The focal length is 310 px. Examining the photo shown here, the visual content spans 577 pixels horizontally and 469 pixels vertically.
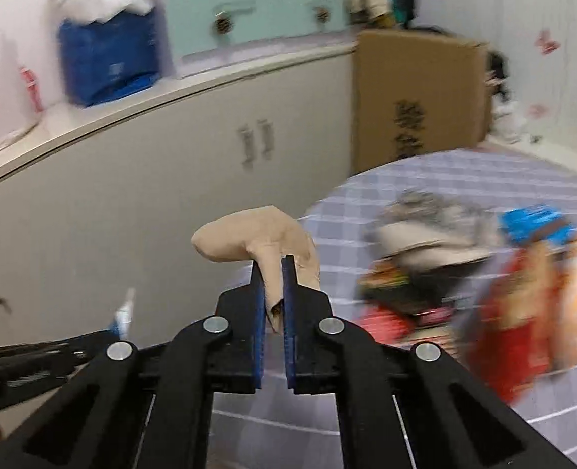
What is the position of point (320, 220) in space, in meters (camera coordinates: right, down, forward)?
(0.032, -0.014, 0.306)

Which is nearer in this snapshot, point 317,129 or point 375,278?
point 375,278

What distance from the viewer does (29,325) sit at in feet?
1.58

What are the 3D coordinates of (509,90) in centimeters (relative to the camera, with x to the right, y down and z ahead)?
(112.6, -65.7, 113.7)

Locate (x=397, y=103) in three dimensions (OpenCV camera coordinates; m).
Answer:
(0.379, -0.435, 0.947)

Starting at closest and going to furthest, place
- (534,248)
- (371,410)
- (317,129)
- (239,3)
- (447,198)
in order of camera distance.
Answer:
(371,410) < (534,248) < (447,198) < (239,3) < (317,129)

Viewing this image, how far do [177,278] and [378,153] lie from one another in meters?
0.83

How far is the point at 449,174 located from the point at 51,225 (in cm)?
66.6

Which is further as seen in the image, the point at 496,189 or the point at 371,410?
the point at 496,189

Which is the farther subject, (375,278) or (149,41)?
(149,41)

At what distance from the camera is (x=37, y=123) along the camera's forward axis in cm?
52.7

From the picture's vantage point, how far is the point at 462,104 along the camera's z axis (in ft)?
2.63

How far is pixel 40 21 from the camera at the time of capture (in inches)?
20.70

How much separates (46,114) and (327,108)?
2.891 feet

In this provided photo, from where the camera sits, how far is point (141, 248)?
2.144 feet

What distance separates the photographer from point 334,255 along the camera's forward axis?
0.874ft

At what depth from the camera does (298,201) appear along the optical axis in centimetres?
105.8

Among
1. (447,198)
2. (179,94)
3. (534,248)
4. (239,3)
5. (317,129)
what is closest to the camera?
(534,248)

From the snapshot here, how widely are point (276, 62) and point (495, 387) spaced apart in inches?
32.22

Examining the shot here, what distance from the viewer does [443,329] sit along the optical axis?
7.37 inches

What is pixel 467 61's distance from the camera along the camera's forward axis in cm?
71.0

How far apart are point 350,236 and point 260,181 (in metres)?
0.62

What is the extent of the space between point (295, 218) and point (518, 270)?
0.94m
